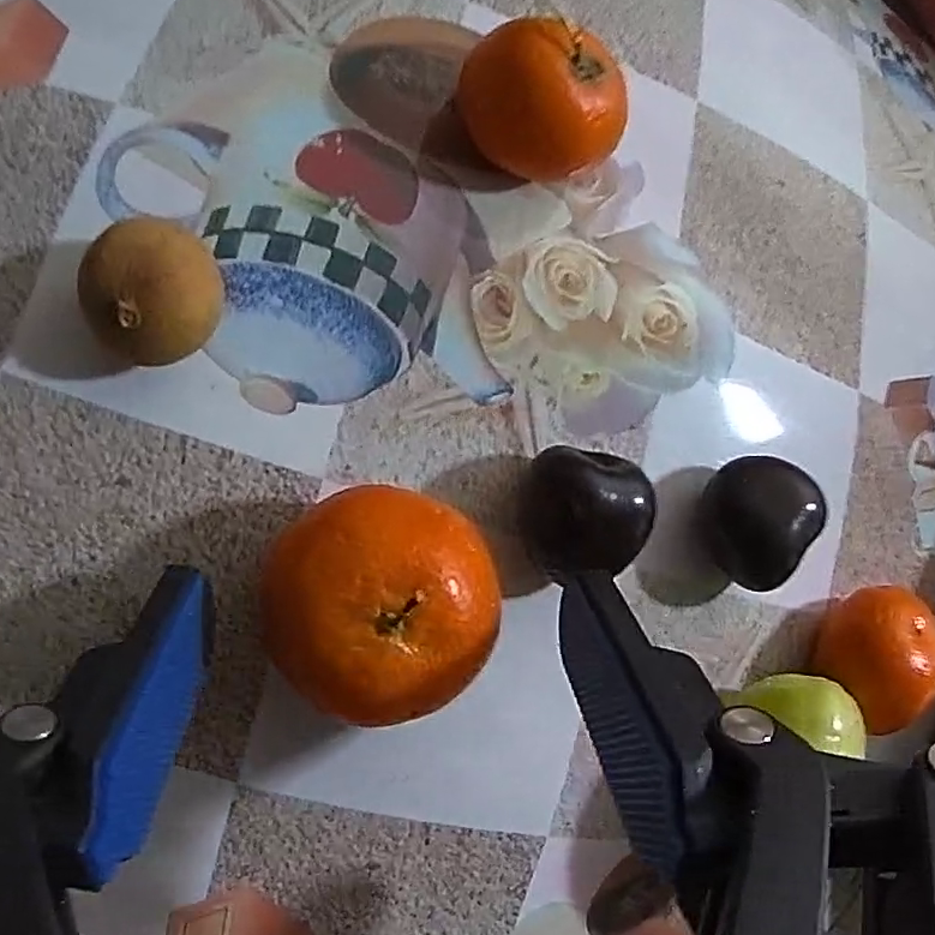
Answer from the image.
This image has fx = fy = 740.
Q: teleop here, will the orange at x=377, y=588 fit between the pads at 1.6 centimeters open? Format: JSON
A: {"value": false}
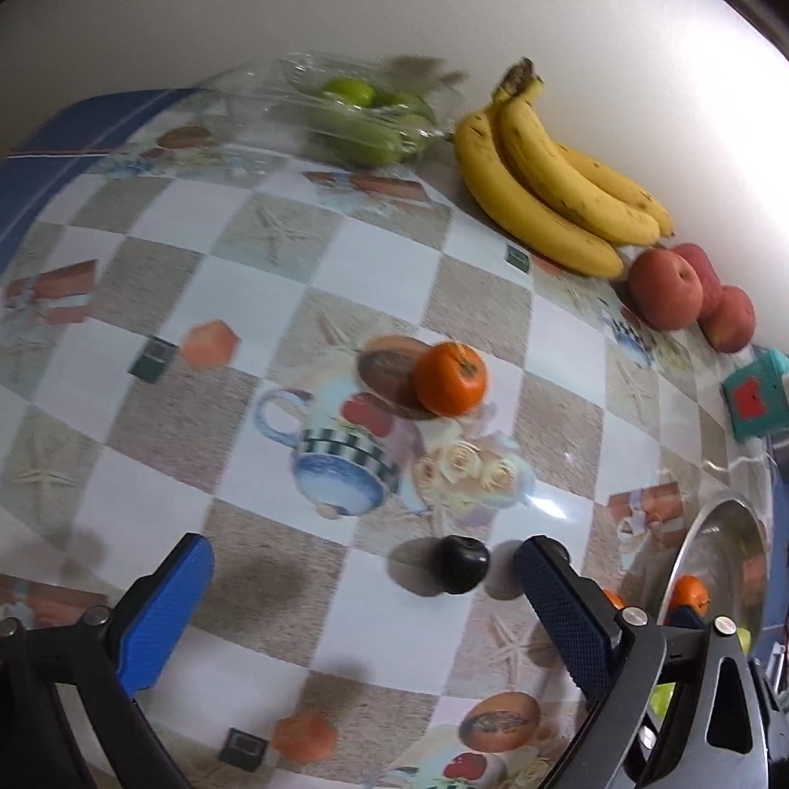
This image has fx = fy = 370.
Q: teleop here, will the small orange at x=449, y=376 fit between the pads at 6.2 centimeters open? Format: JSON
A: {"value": true}
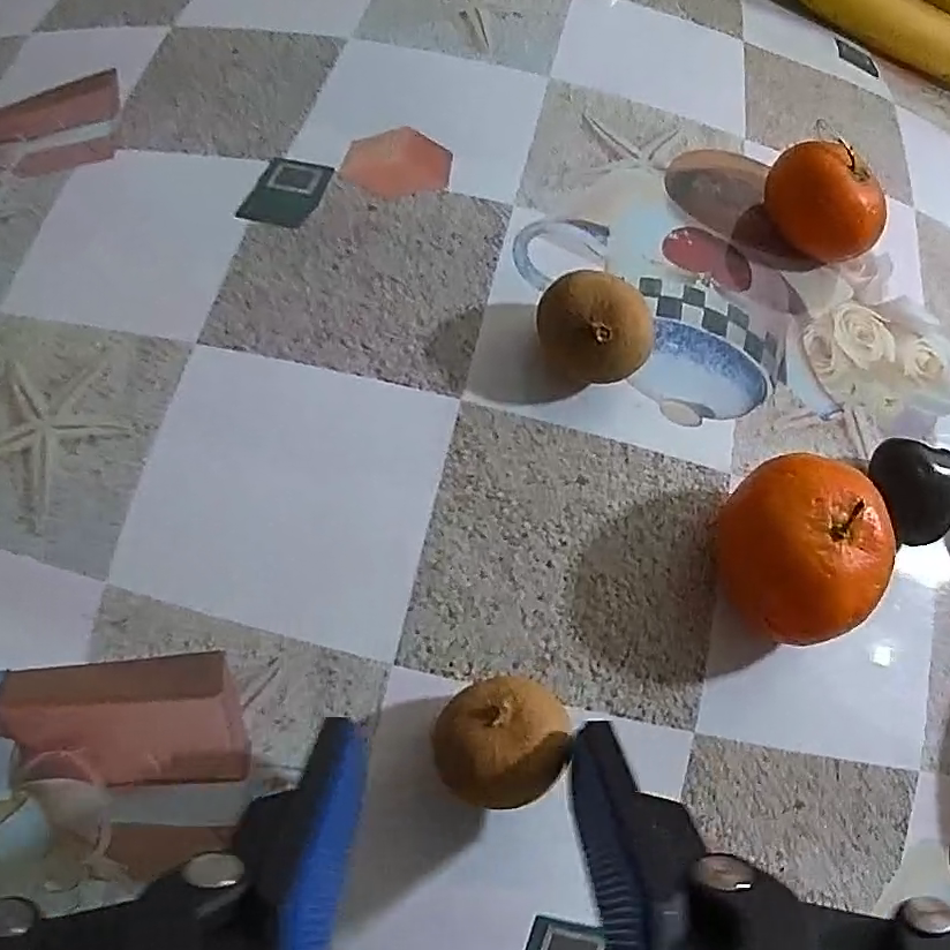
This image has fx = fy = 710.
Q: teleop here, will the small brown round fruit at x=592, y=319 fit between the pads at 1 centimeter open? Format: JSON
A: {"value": false}
